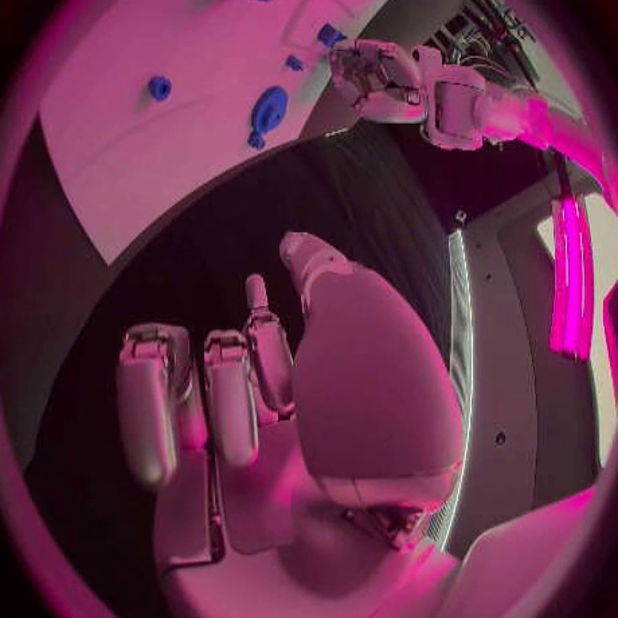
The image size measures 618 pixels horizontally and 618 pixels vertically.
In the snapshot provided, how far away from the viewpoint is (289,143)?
0.32 metres

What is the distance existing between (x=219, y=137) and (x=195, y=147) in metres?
0.04

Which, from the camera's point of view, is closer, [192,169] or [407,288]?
[192,169]

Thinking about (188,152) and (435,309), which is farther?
(435,309)

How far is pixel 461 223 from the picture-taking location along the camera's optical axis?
2069 mm

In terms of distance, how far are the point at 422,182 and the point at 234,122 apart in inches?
114.16

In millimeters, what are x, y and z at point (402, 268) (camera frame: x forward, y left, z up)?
(1127, -635, 225)

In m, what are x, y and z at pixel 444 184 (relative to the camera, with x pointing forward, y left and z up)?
(1.993, -1.984, 1.470)

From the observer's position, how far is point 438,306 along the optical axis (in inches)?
53.76

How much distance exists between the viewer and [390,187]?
4.423 ft

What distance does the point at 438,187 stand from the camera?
204.3cm

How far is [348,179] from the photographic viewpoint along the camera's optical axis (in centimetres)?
101.9

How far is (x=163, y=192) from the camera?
146 mm

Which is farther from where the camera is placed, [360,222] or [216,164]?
[360,222]

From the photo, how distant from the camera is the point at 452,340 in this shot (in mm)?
1431

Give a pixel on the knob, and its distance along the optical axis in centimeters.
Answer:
[269,112], 17.8 centimeters

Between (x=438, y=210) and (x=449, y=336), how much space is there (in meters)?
1.71

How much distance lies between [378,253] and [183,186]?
1.01 metres
